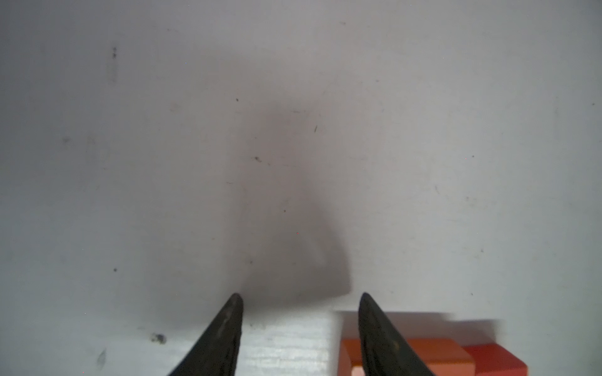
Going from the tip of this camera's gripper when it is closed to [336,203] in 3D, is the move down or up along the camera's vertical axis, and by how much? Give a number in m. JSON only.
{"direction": "up", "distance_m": 0.042}

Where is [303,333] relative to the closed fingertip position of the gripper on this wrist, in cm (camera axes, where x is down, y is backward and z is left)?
(1.8, -0.7, -0.2)

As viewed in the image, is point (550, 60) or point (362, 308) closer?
point (362, 308)

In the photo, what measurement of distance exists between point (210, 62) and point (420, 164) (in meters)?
0.107

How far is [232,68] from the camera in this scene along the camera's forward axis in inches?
3.66

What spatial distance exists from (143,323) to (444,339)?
0.477 feet

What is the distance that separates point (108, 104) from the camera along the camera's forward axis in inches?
3.44

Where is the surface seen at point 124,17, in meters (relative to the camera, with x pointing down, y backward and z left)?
(-0.064, -0.087, 0.072)

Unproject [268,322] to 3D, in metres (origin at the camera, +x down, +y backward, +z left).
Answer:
(0.061, -0.100, 0.015)

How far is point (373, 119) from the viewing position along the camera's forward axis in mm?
101

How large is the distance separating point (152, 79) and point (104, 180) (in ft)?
0.146

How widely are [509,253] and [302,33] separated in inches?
5.88

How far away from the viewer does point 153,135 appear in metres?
0.090

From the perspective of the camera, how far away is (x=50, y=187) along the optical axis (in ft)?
0.281

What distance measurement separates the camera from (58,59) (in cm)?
8.4

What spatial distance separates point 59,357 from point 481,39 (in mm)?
237

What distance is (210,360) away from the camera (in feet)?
0.205

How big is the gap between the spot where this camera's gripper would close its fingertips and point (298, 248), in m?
0.022

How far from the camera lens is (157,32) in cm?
8.9

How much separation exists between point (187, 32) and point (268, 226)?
0.086 metres

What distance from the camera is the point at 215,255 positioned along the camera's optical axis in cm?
9.6

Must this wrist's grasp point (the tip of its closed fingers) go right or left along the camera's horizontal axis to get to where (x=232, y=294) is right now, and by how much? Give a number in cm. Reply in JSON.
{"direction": "left", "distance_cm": 3.1}

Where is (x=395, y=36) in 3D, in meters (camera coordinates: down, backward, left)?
(-0.066, -0.101, -0.046)

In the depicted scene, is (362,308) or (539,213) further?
(539,213)
